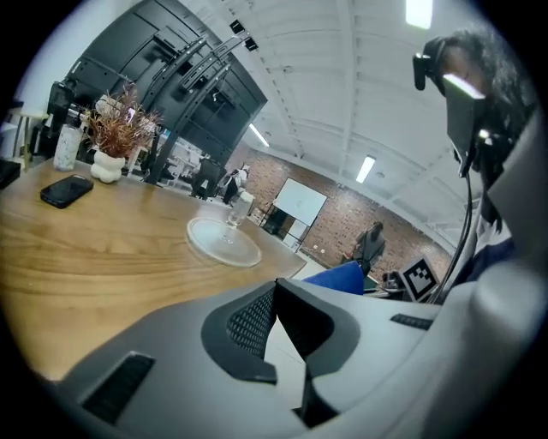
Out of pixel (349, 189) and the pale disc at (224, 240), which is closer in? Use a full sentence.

For pixel (349, 189) versus the pale disc at (224, 240), closer to the camera is the pale disc at (224, 240).

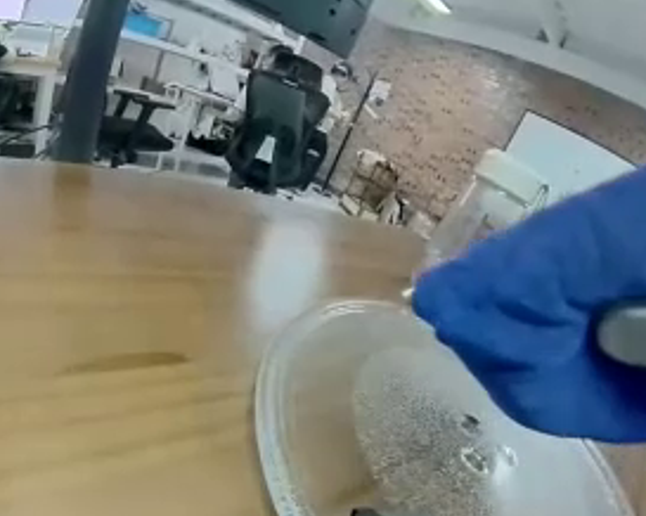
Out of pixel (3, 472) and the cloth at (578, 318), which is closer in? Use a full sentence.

For pixel (3, 472) versus the cloth at (578, 318), closer to the camera is pixel (3, 472).

